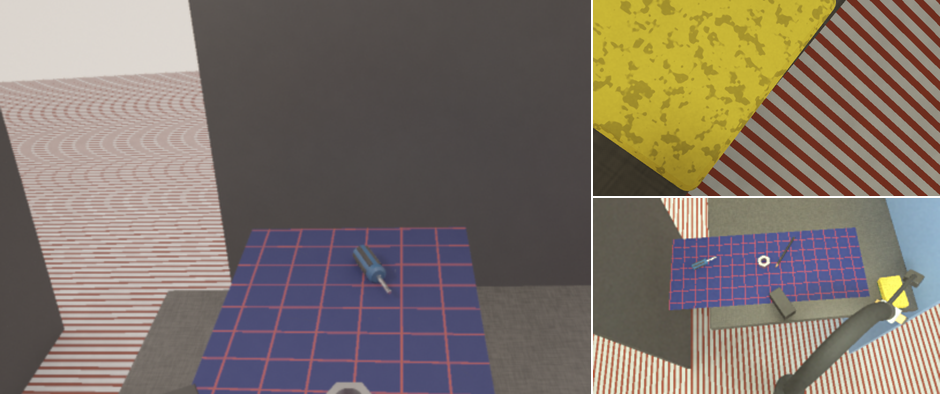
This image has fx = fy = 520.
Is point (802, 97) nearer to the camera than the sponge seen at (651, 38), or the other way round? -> The sponge seen at (651, 38)
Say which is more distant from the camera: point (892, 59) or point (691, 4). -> Point (892, 59)
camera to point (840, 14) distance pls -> Approximately 44.8 inches
